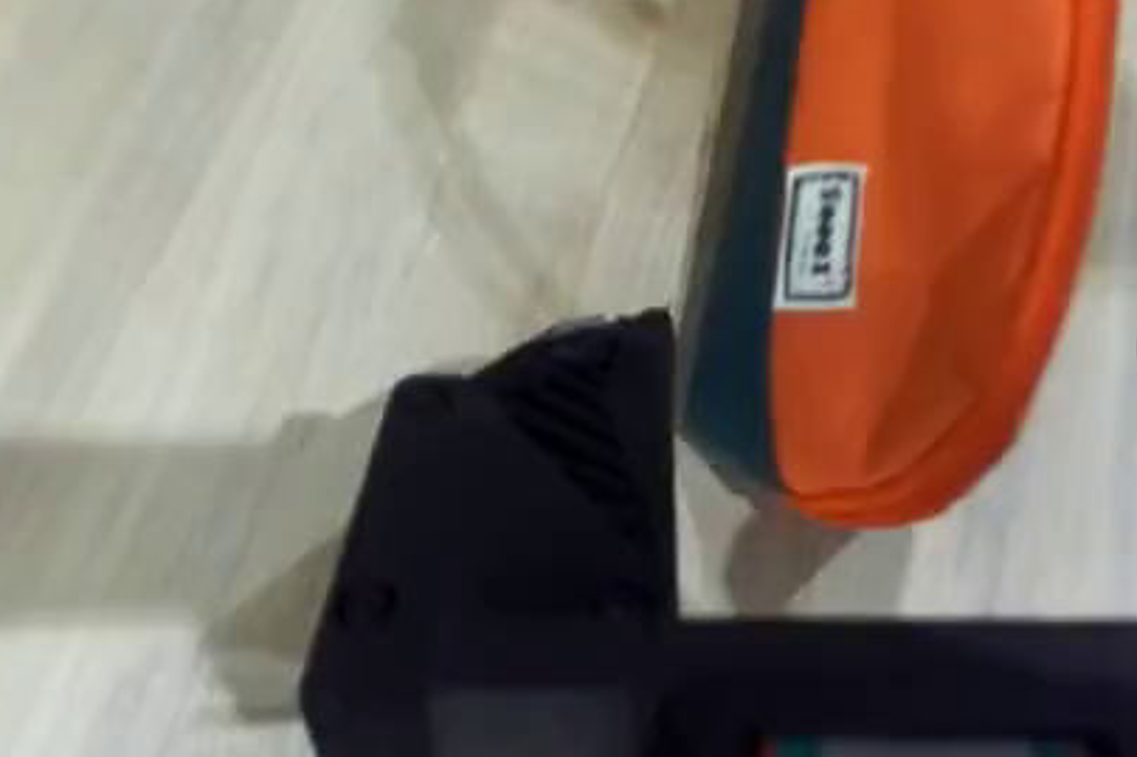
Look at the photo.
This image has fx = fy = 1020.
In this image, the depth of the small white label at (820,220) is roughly 0.237 m.
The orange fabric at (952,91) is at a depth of 0.227 m.
